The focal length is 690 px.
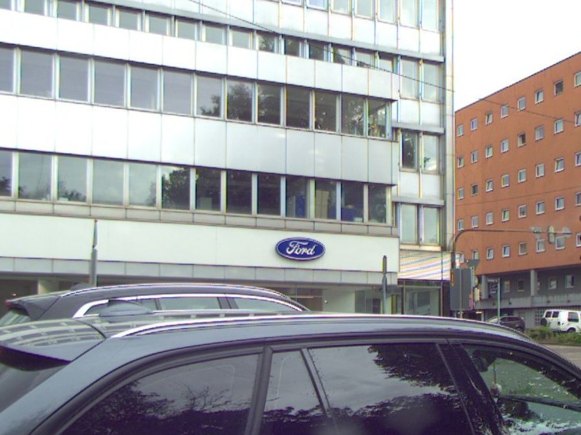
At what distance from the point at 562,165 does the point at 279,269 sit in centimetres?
5383

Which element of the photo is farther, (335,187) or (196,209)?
(335,187)

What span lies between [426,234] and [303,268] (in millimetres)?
10577

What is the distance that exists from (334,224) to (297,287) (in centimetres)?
657

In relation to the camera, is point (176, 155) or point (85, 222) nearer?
point (85, 222)

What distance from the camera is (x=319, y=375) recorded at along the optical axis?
3133mm

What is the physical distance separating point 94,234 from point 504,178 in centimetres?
6447

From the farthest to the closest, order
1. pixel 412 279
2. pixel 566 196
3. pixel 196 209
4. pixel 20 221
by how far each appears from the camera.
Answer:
1. pixel 566 196
2. pixel 412 279
3. pixel 196 209
4. pixel 20 221

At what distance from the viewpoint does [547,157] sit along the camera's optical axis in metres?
74.1

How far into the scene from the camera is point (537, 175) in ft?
247

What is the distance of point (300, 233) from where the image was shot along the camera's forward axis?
2723cm

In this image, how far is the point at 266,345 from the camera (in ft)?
7.00

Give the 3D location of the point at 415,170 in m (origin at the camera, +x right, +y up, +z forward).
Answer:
(6.22, 2.20, 34.48)

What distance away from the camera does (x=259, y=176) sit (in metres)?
30.8

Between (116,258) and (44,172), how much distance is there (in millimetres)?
5624

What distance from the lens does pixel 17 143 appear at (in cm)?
2375

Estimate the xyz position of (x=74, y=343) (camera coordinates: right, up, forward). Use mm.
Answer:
(-636, -356, 1980)

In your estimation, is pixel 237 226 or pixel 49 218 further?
pixel 237 226

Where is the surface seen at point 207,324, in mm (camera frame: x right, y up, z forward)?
(-262, -330, 2153)

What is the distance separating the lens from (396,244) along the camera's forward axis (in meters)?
33.0

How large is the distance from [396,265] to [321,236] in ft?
12.0

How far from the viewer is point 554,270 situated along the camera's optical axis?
75823 millimetres

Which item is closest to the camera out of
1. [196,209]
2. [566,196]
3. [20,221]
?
[20,221]
